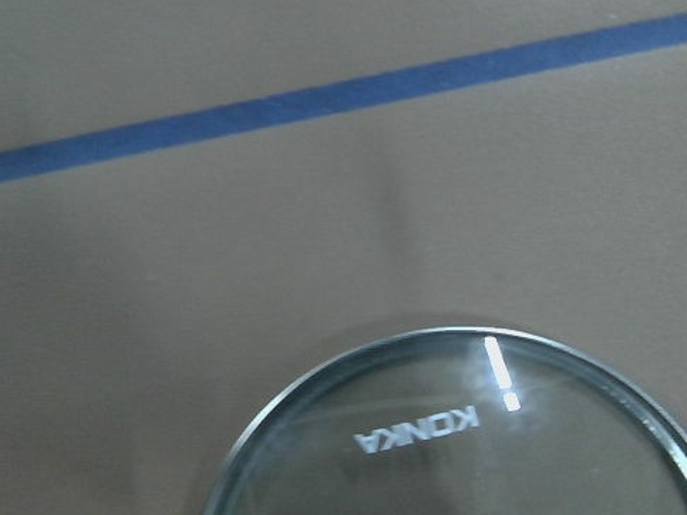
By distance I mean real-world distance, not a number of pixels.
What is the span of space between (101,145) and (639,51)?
0.180 meters

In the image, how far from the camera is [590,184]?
0.704 ft

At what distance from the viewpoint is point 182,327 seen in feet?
0.718

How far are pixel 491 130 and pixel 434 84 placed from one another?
2.4 centimetres

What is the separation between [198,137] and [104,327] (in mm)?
69

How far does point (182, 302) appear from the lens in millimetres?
219

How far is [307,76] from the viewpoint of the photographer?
0.729ft

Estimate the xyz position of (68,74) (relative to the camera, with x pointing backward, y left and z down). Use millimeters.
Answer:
(-227, 90, -60)

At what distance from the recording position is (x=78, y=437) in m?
0.218

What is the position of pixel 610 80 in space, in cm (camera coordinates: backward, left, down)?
(-21.6, -8.8, -5.8)

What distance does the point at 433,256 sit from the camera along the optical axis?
216 mm

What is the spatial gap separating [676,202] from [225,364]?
0.515ft

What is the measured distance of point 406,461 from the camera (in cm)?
20.8

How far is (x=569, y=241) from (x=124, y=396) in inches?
6.06

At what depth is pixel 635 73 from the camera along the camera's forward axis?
21.6cm

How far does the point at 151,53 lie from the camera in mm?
226

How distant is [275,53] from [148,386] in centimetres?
11.7

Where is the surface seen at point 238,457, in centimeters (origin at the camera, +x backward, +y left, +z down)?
(-21.2, 3.4, 6.4)
